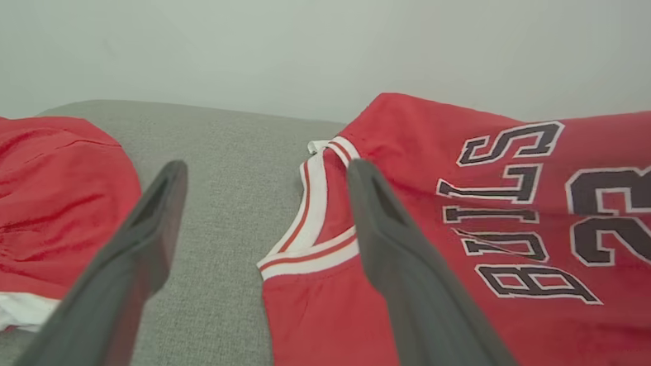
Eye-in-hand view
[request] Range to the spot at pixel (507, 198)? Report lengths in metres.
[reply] 0.295 metres.
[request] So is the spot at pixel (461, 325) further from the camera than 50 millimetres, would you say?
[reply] Yep.
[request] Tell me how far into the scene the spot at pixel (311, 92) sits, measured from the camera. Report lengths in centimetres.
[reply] 63.6 centimetres.
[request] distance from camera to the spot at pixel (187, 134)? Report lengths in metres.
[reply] 0.399 metres.
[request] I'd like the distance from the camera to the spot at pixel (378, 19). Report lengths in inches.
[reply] 23.2 inches.
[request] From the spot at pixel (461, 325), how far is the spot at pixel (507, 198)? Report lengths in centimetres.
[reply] 24.8 centimetres.
